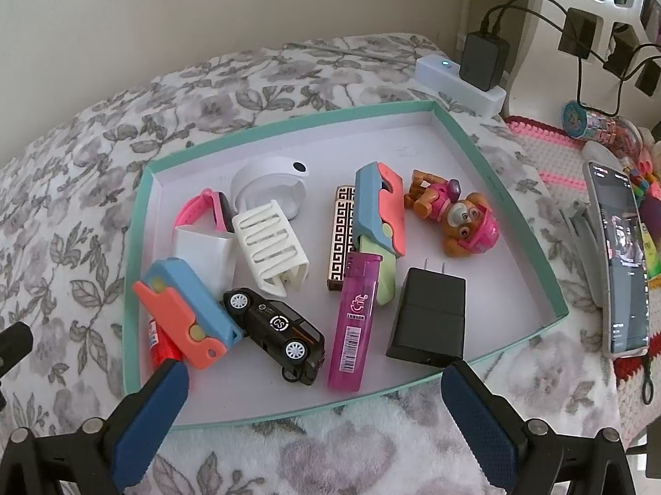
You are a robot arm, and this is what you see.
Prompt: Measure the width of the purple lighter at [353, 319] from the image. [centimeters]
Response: 2.0 cm

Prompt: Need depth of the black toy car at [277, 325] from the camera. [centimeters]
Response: 16.6 cm

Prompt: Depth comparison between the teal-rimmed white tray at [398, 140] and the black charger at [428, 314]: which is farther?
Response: the teal-rimmed white tray

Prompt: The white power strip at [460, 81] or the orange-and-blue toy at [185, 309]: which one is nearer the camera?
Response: the orange-and-blue toy

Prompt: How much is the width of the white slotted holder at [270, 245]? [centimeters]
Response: 3.2 cm

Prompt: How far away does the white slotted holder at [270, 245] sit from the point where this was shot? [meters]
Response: 0.170 m

